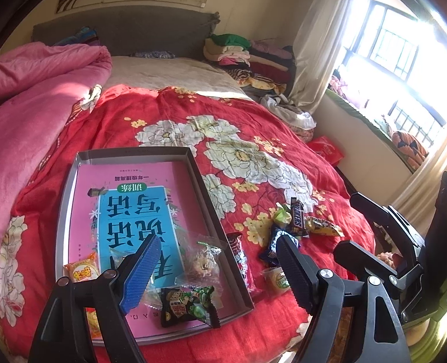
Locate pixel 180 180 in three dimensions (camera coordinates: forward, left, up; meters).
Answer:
(0.317, 0.077, 0.001)

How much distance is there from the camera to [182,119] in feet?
1.57

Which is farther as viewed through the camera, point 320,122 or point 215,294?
point 320,122

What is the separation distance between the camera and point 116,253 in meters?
0.19

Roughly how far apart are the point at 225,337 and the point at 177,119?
49.9 centimetres

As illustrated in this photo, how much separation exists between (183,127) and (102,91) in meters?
0.36

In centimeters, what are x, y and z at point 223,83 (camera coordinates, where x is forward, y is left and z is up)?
(97.9, -0.3, 59.6)

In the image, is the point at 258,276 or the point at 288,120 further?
the point at 288,120

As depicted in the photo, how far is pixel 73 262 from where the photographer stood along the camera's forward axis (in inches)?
6.20

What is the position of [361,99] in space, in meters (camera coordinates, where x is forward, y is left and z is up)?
(1.418, -1.541, 0.937)

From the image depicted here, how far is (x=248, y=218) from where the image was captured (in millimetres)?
302

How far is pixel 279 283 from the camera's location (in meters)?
0.21

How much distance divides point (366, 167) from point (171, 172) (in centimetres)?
169.6

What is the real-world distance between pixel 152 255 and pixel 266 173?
332 millimetres

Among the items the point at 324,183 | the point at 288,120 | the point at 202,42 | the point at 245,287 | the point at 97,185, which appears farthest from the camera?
the point at 202,42

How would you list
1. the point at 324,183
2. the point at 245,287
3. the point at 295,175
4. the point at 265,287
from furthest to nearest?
the point at 324,183, the point at 295,175, the point at 265,287, the point at 245,287

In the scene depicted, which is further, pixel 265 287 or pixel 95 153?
pixel 95 153

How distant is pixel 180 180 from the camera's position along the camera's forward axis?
0.32 meters

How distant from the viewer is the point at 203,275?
0.19 meters

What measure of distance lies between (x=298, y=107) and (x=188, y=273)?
185.7 cm

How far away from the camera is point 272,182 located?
1.224 feet

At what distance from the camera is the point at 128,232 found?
0.22 metres

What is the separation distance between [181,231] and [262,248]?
0.423 ft
